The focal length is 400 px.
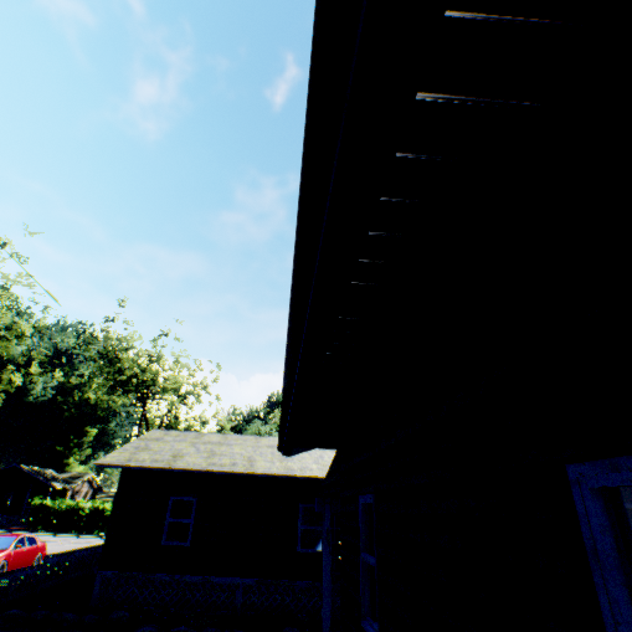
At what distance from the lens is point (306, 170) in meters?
1.50

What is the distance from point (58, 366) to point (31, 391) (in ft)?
31.1

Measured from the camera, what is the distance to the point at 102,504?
43.7 meters

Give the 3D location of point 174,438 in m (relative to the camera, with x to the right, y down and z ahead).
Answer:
(-6.96, 5.89, 19.41)

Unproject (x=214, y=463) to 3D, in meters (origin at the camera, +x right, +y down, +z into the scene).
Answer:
(-4.04, 5.70, 15.69)

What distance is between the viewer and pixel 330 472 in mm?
9904

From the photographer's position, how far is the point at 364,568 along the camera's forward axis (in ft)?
19.7

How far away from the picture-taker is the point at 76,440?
242 ft

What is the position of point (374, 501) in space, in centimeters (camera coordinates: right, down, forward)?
(75, 244, 548)

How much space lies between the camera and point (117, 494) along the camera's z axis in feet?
50.4

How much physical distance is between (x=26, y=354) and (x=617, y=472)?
89.2 meters

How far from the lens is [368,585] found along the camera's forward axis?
19.3 feet

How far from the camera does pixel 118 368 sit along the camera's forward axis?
57805 millimetres

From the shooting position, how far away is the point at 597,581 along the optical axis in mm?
1734

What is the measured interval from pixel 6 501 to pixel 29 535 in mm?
49943
